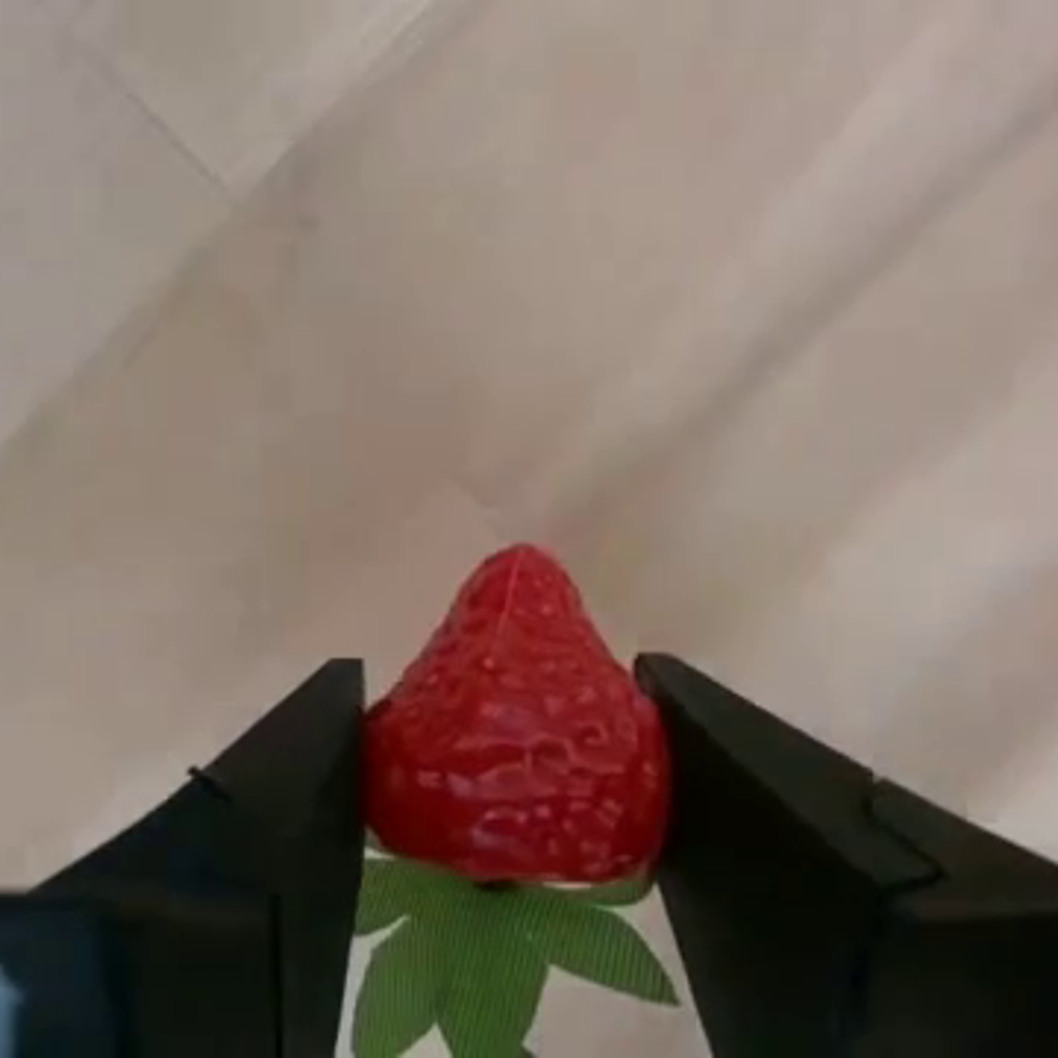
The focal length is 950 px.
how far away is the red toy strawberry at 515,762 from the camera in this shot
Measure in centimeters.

8.5 cm.

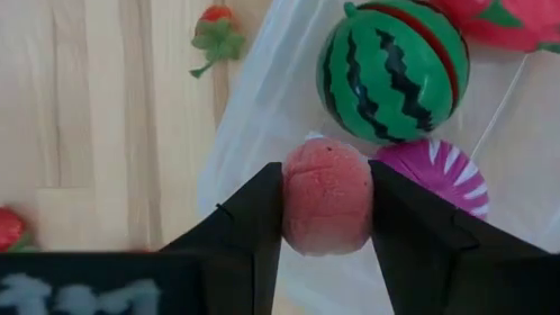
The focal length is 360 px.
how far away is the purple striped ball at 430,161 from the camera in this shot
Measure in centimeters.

15.1 cm.

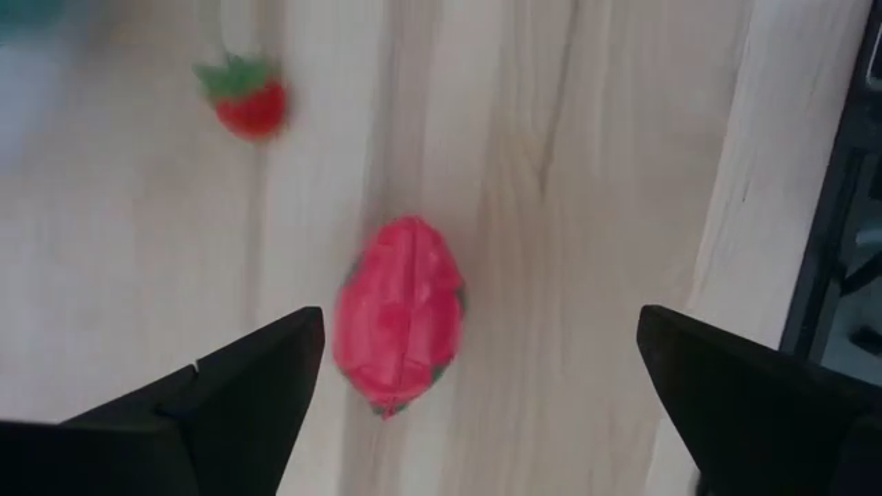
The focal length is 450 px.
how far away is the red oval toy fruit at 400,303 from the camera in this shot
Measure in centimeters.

14.7 cm.

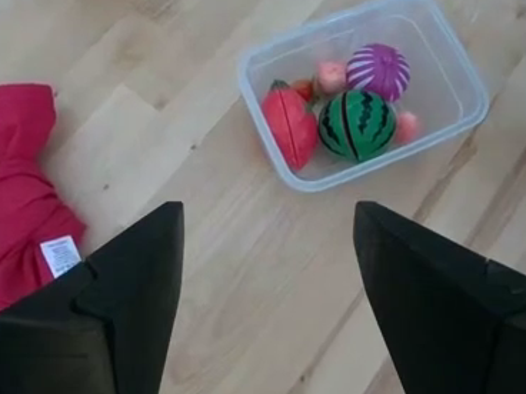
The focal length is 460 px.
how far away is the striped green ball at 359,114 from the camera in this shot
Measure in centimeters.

36.5 cm.

